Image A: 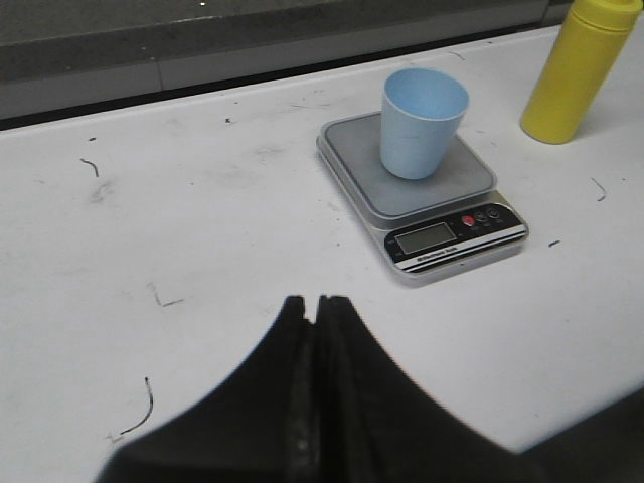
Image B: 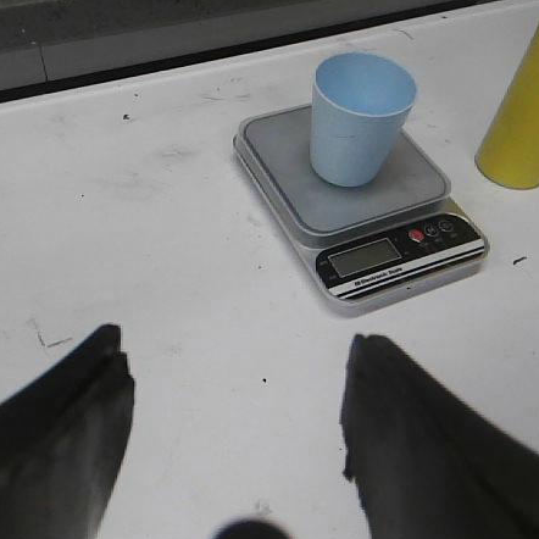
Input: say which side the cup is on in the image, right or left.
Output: Right.
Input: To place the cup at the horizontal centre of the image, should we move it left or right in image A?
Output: Left.
